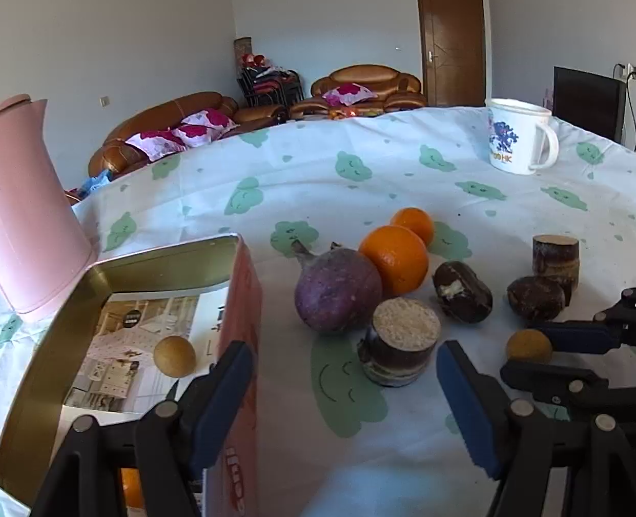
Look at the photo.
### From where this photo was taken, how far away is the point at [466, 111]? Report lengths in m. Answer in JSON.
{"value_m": 0.444}

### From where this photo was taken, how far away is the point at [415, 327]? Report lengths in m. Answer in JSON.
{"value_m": 0.143}

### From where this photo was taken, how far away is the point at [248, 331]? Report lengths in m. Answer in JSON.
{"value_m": 0.173}

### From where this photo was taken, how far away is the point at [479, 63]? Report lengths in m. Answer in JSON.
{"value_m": 3.152}

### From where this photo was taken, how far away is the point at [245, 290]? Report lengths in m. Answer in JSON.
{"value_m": 0.186}

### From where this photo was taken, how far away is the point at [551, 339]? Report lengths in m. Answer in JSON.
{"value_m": 0.134}

